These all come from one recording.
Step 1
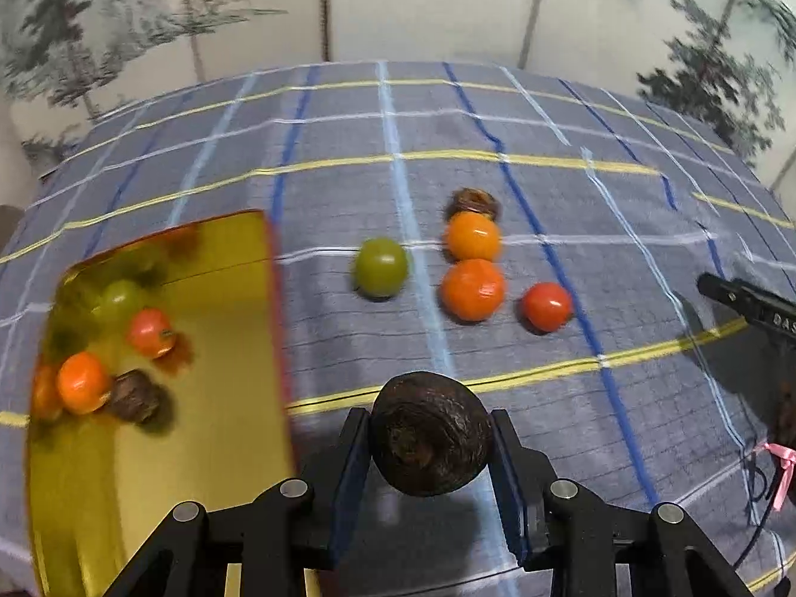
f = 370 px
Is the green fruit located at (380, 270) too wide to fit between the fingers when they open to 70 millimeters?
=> nope
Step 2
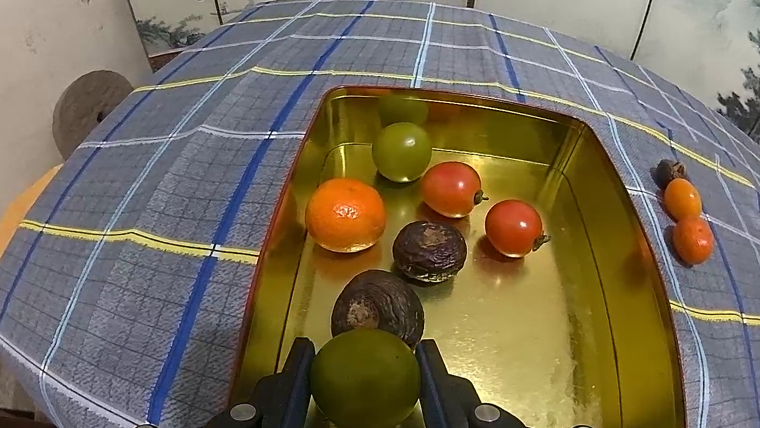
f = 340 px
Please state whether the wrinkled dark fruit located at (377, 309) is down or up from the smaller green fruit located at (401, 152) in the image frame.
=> down
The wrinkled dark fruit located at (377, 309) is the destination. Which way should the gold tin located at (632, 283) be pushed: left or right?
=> left
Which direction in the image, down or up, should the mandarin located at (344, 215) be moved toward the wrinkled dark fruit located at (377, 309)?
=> down
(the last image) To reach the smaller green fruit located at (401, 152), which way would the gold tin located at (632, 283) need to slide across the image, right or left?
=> left
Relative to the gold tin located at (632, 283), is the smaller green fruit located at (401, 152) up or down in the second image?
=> up
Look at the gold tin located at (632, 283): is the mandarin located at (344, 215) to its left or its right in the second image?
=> left
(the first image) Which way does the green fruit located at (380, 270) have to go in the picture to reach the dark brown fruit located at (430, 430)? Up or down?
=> down
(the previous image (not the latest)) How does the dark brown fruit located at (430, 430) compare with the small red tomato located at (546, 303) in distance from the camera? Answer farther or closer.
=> closer
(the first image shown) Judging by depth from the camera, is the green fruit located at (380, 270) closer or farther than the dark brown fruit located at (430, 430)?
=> farther
